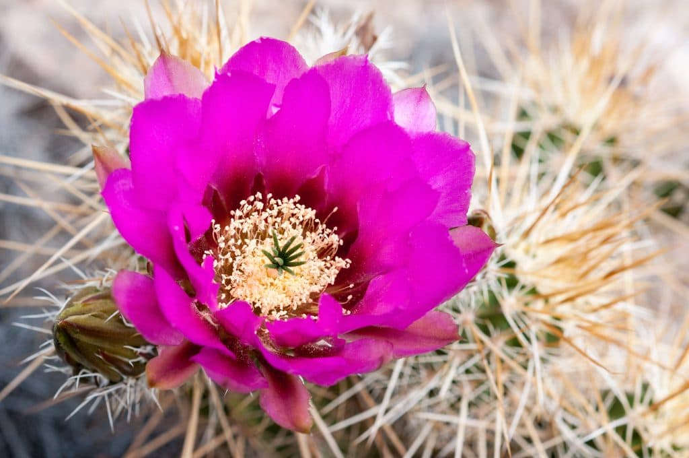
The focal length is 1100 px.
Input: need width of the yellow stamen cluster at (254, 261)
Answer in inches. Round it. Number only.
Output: 1
